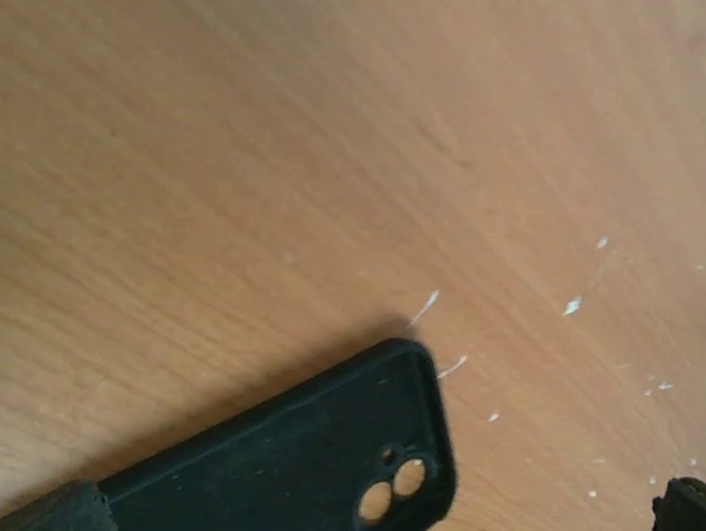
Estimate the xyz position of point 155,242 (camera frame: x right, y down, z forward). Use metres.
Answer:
(-0.054, -0.006, 0.160)

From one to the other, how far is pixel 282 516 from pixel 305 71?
14.2 cm

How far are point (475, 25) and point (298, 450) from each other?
0.171 metres

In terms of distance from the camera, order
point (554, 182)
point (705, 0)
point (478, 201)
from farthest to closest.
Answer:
1. point (705, 0)
2. point (554, 182)
3. point (478, 201)

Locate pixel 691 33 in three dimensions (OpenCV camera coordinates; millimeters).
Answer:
(193, -132, 327)

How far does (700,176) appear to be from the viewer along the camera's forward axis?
1.134 ft

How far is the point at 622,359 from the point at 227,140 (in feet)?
0.809

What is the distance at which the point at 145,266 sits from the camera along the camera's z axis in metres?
0.159

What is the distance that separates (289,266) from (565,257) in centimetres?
14.8

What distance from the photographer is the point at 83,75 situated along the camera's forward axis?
0.486 feet

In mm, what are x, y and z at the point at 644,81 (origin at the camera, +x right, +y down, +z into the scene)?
(153, -96, 300)

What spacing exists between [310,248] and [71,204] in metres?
0.071

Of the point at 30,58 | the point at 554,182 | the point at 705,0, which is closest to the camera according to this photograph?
the point at 30,58

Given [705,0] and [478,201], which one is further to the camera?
[705,0]

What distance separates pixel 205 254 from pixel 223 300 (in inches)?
0.57

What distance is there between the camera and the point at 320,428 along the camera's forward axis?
0.619 ft

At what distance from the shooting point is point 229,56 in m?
0.170

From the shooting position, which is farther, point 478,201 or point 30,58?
point 478,201

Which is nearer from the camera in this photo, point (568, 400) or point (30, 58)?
point (30, 58)

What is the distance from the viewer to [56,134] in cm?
14.5

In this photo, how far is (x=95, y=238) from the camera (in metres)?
0.151

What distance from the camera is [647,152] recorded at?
1.010 ft

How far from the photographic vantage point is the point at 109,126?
0.499 feet
